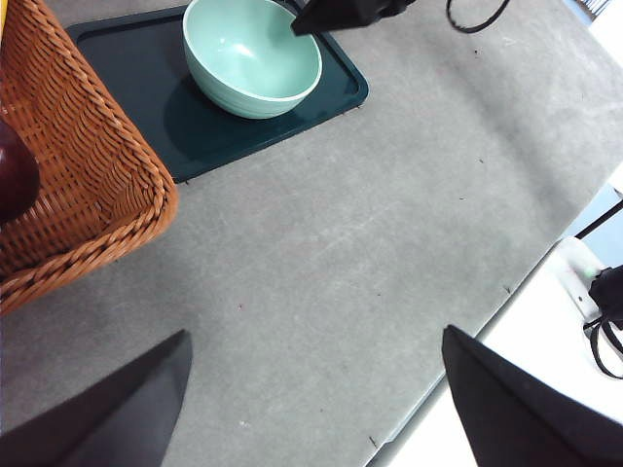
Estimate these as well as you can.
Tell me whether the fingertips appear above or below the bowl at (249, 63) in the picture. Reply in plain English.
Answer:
The fingertips appear below the bowl at (249, 63) in the picture.
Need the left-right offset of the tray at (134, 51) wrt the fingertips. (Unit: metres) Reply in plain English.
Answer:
The horizontal offset in the image from the tool tip to the tray at (134, 51) is 0.163 m to the left.
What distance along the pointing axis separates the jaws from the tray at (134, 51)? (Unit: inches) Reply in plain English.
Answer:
Looking down the gripper's axis, the fingertips are behind the tray at (134, 51) by 12.5 in.
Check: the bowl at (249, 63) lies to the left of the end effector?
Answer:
Yes.
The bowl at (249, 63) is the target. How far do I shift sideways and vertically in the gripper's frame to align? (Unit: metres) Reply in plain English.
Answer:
The alignment correction needed for the bowl at (249, 63) in the gripper frame is 0.069 m to the left and 0.075 m up.
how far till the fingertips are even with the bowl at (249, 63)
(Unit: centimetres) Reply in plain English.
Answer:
The approach-axis offset between the TCP and the bowl at (249, 63) is 36.1 cm.
